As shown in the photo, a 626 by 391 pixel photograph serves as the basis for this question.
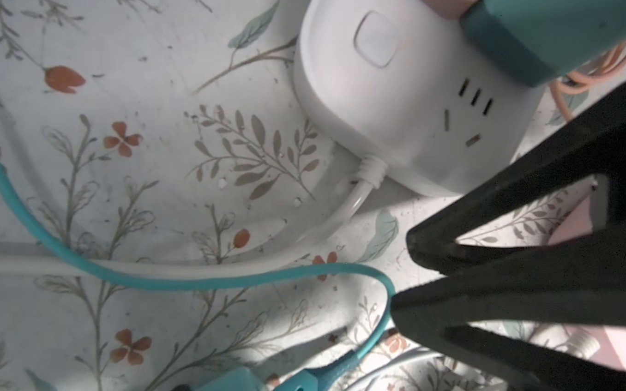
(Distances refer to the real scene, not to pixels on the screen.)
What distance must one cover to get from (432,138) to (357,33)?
0.145 ft

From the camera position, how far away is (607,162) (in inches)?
2.91

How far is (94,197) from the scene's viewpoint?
0.420ft

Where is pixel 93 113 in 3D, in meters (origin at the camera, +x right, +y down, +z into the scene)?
(-0.081, -0.028, 0.129)

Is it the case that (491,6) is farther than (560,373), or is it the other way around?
(491,6)

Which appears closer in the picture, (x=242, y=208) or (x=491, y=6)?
(x=491, y=6)

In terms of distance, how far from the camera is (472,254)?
0.345ft

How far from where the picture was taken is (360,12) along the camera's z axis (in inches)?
4.49

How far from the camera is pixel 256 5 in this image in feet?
0.455

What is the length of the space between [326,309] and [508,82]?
119 millimetres

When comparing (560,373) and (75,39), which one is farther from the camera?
(75,39)

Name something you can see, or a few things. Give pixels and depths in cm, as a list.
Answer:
- white socket cube (407, 92): 11.6 cm
- teal plug (576, 6): 8.7 cm

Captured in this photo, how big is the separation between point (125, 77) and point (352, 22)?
8.8 centimetres

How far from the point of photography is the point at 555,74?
108 millimetres

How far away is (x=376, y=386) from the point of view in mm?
142

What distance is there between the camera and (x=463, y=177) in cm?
11.9

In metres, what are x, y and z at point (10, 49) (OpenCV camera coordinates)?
(-0.104, -0.047, 0.126)

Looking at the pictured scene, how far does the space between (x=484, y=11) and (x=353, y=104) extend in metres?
0.052
